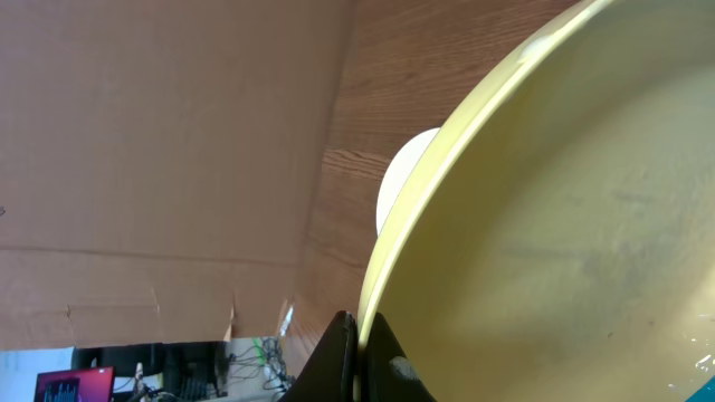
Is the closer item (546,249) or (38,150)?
(546,249)

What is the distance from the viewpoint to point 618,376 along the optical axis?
0.148 meters

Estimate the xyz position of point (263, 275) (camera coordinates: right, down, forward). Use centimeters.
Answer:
(-17.2, 13.2, 65.2)

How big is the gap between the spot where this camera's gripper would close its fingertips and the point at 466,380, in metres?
0.059

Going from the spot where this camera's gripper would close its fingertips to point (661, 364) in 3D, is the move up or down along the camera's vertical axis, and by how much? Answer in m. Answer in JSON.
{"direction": "down", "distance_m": 0.034}

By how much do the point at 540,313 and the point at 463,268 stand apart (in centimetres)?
4.3

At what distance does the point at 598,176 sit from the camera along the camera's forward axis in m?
0.120

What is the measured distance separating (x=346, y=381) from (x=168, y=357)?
10.596 ft

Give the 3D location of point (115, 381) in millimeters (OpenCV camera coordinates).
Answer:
(-1369, 1012, 2023)

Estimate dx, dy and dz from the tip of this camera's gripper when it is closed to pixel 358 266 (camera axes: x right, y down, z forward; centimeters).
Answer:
(0.0, 6.2, 44.7)

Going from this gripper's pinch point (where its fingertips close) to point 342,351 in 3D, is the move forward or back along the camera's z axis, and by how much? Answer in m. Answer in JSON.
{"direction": "back", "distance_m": 0.024}

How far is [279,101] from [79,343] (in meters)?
0.472

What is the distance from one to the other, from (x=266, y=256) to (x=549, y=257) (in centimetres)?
57.7

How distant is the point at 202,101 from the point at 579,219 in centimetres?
55.6

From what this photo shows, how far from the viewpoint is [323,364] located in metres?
0.066

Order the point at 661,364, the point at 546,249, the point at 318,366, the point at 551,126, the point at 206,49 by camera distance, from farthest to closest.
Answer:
the point at 206,49, the point at 661,364, the point at 546,249, the point at 551,126, the point at 318,366

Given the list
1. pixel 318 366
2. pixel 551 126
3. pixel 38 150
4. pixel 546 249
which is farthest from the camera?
pixel 38 150

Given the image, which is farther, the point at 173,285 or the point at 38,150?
the point at 173,285

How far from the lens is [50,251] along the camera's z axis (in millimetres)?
483

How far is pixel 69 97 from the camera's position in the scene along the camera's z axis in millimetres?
467

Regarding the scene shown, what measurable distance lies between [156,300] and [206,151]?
0.809ft

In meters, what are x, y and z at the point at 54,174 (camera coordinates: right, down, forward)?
(-0.400, -0.036, 0.472)

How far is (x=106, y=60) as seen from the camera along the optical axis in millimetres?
481

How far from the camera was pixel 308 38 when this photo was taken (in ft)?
2.057

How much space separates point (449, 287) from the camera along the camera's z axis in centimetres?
11.6

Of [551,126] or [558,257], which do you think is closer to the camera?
[551,126]

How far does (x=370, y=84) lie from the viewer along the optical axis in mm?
583
